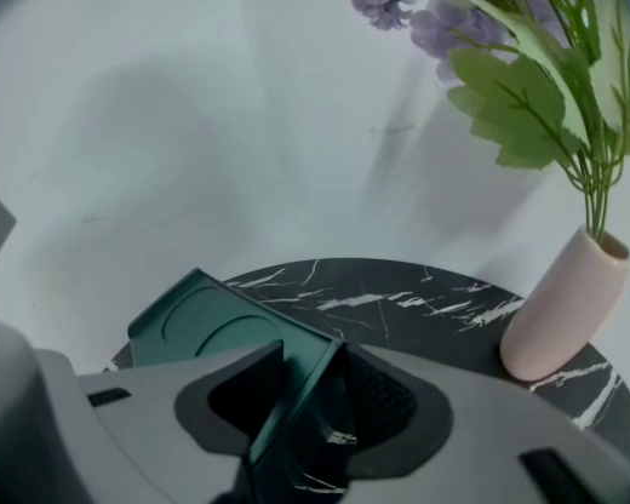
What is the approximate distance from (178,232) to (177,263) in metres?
0.062

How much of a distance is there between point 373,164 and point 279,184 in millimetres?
244

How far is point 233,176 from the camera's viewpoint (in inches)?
13.24

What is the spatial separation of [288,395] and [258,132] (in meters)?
0.429

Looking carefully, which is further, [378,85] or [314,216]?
[314,216]

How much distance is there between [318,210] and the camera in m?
0.349

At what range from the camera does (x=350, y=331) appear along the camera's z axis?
0.187 meters

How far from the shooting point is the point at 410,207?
0.211 meters

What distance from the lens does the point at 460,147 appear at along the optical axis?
132mm

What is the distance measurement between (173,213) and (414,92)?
0.403 meters

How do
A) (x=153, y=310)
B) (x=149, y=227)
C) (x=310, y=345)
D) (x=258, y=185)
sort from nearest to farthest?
(x=310, y=345), (x=153, y=310), (x=149, y=227), (x=258, y=185)

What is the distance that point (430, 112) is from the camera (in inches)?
5.28

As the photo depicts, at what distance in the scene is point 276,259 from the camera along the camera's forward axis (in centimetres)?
37.0

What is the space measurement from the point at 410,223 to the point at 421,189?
48 mm

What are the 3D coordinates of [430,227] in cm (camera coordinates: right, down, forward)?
(14.2, -3.1, 20.2)

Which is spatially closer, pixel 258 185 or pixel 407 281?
pixel 407 281

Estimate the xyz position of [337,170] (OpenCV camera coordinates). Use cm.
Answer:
(3.5, -12.8, 27.0)

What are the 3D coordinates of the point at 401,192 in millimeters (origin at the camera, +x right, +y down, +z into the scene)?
(108, -75, 210)

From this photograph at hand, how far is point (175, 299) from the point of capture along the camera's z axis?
19.3 cm

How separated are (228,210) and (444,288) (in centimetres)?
39.2

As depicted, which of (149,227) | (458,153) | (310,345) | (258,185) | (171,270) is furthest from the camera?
(258,185)

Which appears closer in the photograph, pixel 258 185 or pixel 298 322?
pixel 298 322

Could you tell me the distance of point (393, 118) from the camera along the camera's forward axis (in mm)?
167
